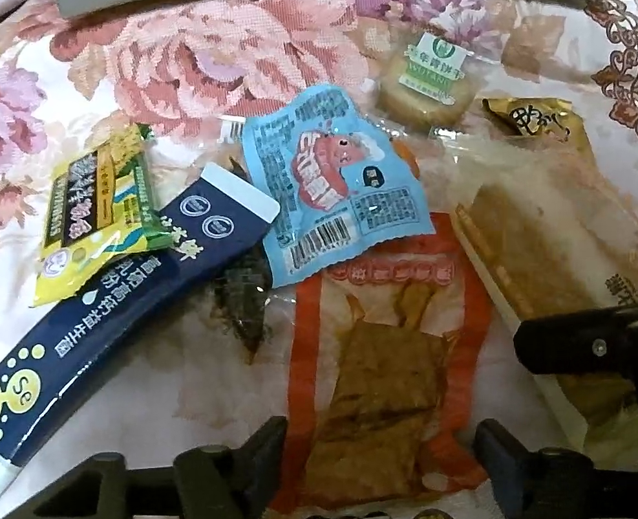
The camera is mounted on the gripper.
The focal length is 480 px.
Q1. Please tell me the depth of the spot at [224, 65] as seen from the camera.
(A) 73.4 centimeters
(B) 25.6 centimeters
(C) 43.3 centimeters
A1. B

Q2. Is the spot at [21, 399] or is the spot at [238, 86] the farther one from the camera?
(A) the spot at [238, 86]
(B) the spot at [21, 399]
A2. A

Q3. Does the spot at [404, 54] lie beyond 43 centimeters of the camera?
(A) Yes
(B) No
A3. B

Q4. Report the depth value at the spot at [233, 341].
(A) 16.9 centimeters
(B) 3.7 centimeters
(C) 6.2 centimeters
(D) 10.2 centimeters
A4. A

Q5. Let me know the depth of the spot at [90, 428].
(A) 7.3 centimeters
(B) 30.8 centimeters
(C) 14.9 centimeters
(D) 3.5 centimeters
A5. C

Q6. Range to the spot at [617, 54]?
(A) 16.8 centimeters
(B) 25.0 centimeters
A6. B

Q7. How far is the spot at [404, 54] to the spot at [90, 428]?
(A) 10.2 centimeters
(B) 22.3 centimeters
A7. B

